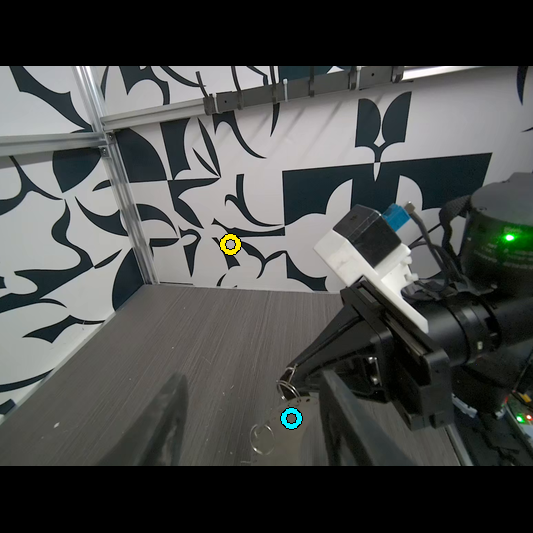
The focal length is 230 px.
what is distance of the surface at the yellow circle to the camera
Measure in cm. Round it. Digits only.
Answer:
69
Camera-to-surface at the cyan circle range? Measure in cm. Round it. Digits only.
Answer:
22
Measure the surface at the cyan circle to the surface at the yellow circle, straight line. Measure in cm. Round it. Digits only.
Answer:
53
